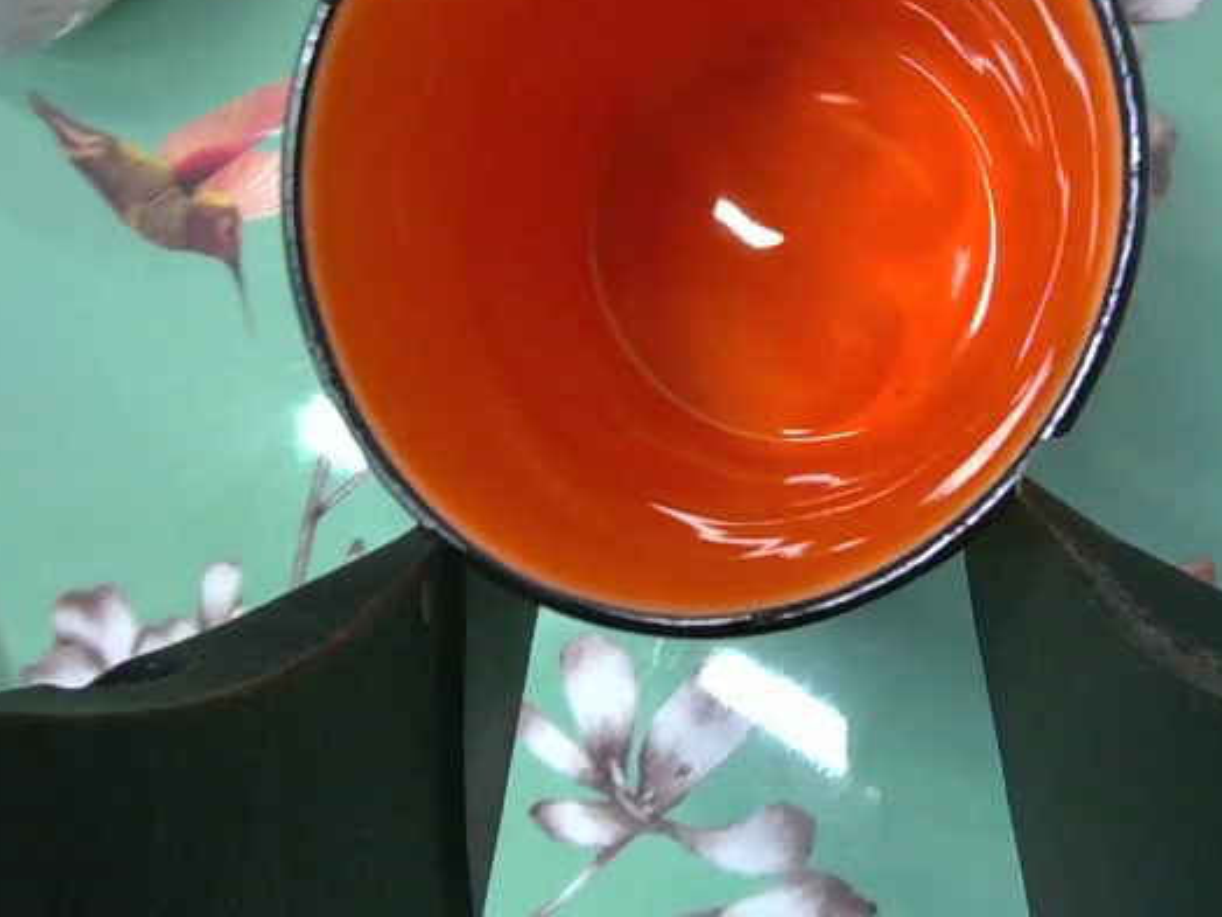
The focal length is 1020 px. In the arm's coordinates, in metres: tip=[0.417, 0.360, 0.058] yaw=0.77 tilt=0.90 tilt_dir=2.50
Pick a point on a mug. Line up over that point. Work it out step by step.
Mug: pixel (714, 136)
Going straight down, the gripper lands at: (754, 476)
Gap right in the image: about -0.006 m
Gap up in the image: about 0.049 m
Image right, in the arm's axes = (cos(yaw), sin(yaw)) = (cos(0.77), sin(0.77)) = (0.718, 0.696)
Image up, in the arm's axes = (-sin(yaw), cos(yaw)) = (-0.696, 0.718)
Move = gap right * image right + gap up * image up = -0.006 * (0.718, 0.696) + 0.049 * (-0.696, 0.718) = (-0.038, 0.031) m
Target = tip + move = (0.417, 0.360) + (-0.038, 0.031) = (0.379, 0.391) m
Distance to move = sqrt((-0.038)^2 + 0.031^2) = 0.049 m
Lined up before moving (within 0.02 m)? 0.049 >= 0.02, so no
